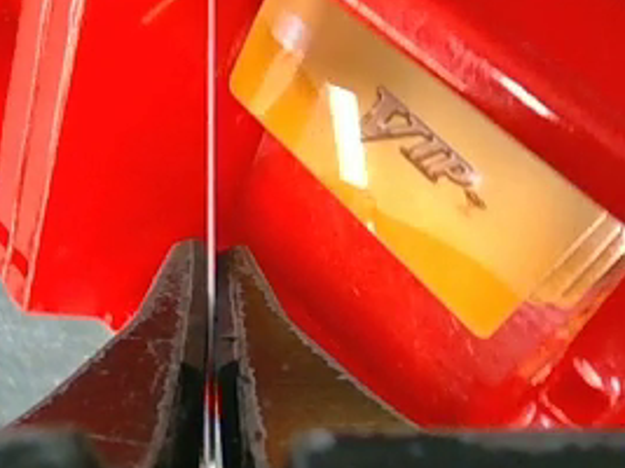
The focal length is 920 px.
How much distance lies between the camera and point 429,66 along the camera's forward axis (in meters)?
0.121

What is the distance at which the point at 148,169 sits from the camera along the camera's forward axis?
22.5cm

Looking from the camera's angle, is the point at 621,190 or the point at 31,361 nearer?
the point at 621,190

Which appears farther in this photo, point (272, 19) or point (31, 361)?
point (31, 361)

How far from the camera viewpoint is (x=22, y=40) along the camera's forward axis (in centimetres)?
18.4

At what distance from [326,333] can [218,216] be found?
4.7cm

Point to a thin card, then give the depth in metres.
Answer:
(209,94), 0.221 metres

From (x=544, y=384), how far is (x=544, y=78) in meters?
0.045

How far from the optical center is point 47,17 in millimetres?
174

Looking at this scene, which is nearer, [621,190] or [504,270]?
[621,190]

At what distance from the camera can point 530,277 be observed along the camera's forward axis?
18.9 cm

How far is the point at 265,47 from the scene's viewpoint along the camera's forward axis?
0.210 m

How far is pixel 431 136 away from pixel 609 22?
0.050m

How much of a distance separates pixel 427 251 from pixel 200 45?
0.224 ft

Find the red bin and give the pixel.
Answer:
(509, 12)

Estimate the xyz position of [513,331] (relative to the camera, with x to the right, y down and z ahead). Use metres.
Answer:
(0.047, 0.023, 0.226)

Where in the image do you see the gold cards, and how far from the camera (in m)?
[427,164], 0.194 m

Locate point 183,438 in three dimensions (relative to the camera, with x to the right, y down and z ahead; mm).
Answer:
(-11, 17, 76)

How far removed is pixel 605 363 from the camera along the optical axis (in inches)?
4.90

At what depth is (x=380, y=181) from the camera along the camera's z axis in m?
0.204
